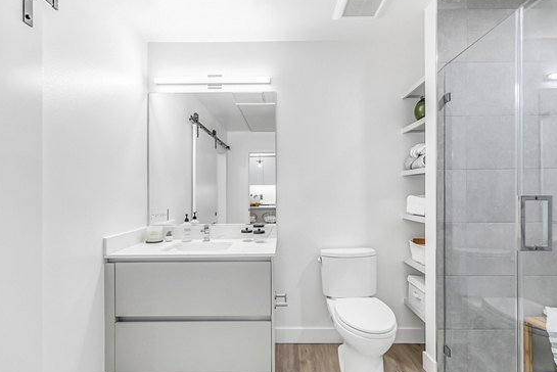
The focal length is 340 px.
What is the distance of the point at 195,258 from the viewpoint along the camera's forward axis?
77.1 inches

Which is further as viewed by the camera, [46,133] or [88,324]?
[88,324]

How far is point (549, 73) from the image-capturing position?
140 centimetres

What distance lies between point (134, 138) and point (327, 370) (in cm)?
205

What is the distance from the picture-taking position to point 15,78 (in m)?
1.29

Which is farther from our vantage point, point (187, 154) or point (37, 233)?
point (187, 154)

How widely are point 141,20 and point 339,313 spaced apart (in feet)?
7.62

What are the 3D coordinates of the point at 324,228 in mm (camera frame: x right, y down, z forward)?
(357, 330, 2620)

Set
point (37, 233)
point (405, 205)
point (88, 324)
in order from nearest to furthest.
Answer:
1. point (37, 233)
2. point (88, 324)
3. point (405, 205)

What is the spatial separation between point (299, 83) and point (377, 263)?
1.52 metres

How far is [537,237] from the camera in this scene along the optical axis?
1.47 metres

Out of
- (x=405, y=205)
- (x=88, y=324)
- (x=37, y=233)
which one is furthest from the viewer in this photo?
(x=405, y=205)

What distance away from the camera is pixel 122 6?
2.14m

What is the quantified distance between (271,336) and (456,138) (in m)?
1.58

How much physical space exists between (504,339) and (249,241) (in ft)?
5.19

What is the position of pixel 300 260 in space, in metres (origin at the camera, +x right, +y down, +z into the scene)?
(0.18, 0.58, 2.62)

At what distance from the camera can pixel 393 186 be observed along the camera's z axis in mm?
2616

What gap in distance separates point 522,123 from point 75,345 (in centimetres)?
238

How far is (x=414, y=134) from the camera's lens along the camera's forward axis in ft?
8.57

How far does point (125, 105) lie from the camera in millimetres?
2239

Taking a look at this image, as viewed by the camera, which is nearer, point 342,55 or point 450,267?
point 450,267

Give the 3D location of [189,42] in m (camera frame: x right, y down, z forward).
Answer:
(-0.70, -1.12, 2.66)

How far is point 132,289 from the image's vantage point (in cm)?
198
